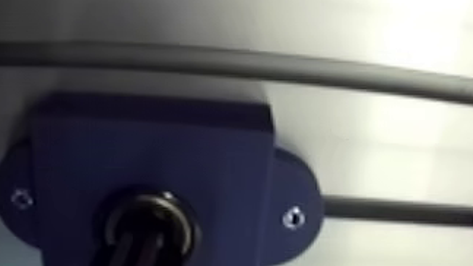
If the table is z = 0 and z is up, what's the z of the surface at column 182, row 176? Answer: 2.5 cm
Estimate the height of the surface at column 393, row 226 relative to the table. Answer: 0.0 cm
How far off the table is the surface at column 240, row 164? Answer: 2.5 cm
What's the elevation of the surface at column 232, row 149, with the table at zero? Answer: 2.4 cm
